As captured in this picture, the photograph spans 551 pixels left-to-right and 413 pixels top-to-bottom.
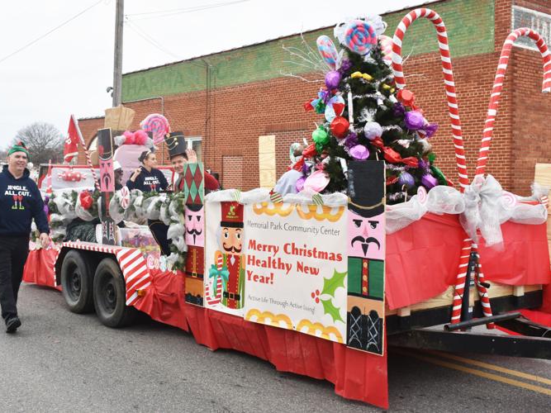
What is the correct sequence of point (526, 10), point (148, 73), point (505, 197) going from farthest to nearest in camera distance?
1. point (148, 73)
2. point (526, 10)
3. point (505, 197)

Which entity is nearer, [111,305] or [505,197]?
[505,197]

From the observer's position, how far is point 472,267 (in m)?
4.62

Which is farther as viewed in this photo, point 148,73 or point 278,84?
point 148,73

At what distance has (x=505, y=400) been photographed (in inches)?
172

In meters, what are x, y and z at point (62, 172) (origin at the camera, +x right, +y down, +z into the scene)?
(-3.32, -0.53, 8.86)

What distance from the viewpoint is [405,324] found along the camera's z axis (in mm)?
4293

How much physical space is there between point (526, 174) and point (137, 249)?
9.74 metres

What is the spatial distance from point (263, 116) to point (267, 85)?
1.00 m

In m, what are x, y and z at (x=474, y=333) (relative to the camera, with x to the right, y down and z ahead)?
(1.44, 0.92, 4.11)

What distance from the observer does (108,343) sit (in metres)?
6.00

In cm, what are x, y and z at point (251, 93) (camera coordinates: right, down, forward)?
(-79, -371, 1869)

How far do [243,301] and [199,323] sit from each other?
0.83 metres

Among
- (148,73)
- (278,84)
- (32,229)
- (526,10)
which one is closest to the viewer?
(32,229)

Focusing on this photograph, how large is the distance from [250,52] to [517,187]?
980cm

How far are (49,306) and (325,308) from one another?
189 inches

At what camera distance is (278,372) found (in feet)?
16.5

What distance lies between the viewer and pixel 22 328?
261 inches

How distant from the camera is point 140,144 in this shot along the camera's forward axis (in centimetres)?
807

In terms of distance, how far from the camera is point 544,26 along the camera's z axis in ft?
42.2

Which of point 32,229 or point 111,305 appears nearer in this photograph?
point 111,305

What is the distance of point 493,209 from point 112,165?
14.2 ft

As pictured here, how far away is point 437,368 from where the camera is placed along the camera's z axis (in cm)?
516
